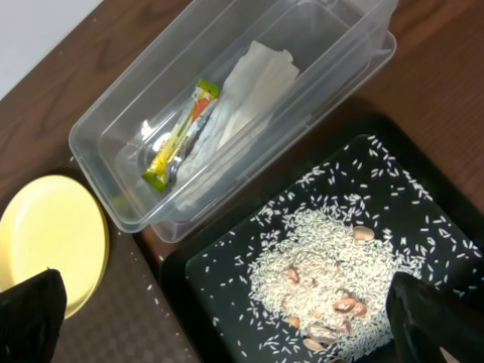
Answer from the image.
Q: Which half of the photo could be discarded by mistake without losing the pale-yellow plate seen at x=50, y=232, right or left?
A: right
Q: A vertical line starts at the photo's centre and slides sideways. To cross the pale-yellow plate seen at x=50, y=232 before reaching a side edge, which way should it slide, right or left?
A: left
